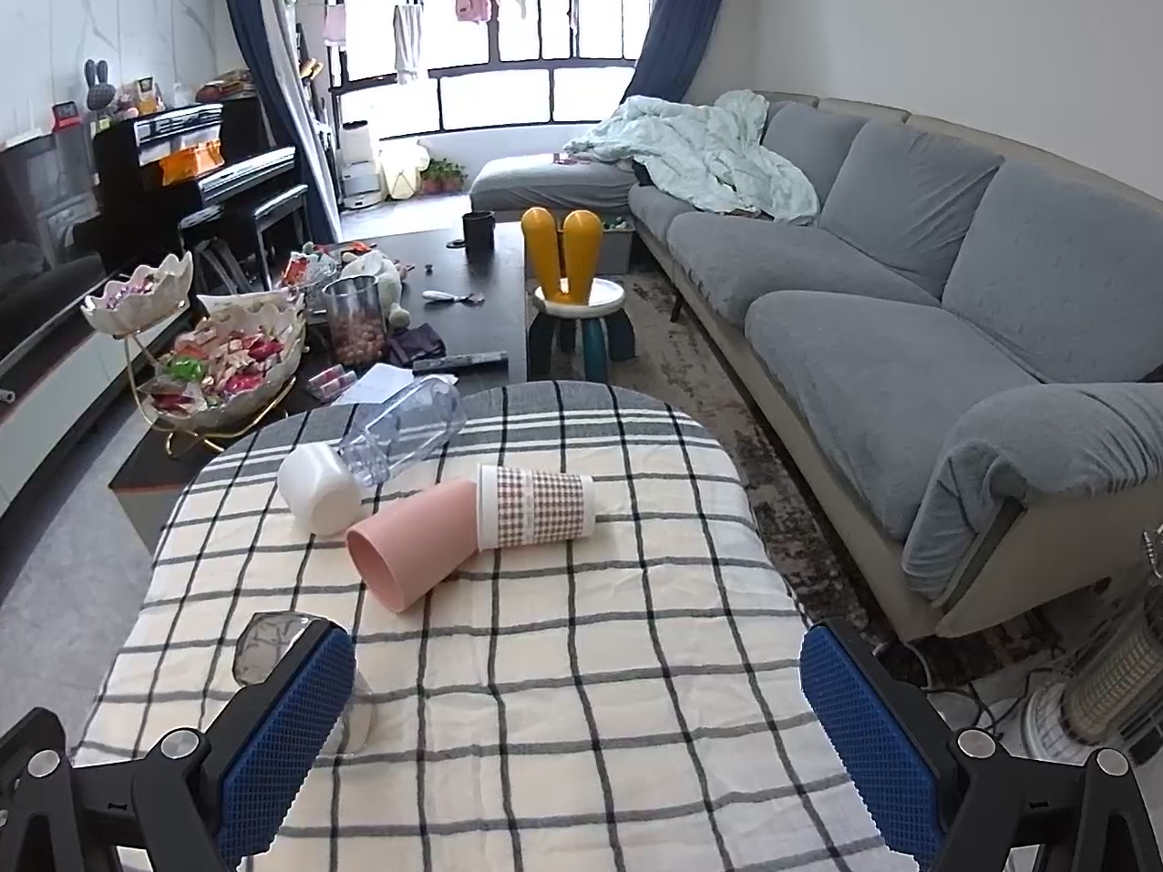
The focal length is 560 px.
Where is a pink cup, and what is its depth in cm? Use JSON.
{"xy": [419, 538], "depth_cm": 38.9}
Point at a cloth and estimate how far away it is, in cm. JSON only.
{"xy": [596, 792], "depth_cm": 29.7}
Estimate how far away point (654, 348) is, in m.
1.77
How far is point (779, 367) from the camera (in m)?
1.04
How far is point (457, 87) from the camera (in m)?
3.73
